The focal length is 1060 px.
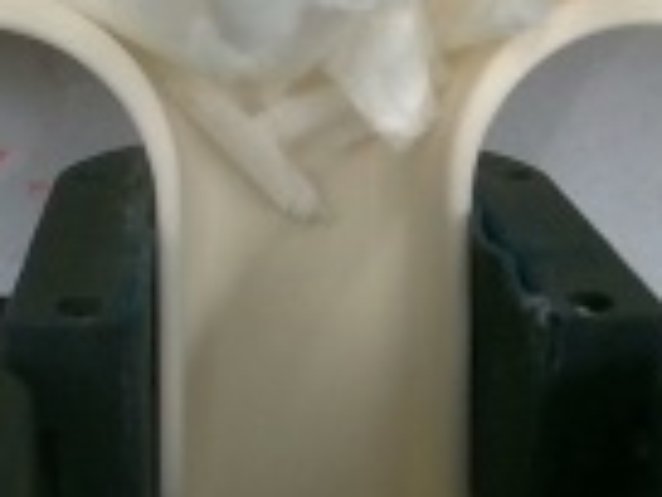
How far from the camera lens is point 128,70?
0.08 metres

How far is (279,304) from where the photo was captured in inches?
3.76

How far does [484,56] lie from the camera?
0.09 metres

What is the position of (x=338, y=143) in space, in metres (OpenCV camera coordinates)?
(0.000, -0.009, 0.094)

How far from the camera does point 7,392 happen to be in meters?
0.07

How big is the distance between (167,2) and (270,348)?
0.03 metres

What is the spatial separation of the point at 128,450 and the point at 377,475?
0.115 ft

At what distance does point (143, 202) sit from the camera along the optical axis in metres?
0.09

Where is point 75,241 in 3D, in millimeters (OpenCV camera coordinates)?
(-20, -1, 79)

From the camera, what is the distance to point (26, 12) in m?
0.08

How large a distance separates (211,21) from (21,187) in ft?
0.10

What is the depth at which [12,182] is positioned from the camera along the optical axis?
0.10 metres

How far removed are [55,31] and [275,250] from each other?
0.090 feet

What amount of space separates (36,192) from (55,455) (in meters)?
0.04

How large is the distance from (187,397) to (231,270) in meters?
0.01

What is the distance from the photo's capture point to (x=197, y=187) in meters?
0.09

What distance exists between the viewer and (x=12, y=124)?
102mm

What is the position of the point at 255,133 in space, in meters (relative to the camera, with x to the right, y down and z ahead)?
(-0.007, -0.010, 0.092)
